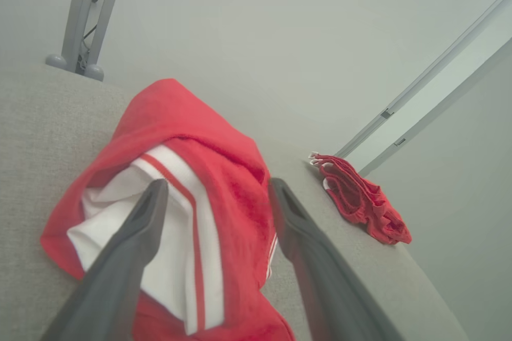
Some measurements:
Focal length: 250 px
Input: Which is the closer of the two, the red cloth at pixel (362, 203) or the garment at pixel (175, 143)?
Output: The garment is nearer.
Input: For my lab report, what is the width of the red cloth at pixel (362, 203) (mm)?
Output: Somewhere near 66 mm.
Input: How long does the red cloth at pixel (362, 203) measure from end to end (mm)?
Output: 182 mm end to end.
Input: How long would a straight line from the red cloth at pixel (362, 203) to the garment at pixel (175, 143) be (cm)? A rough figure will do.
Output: Close to 34 cm.
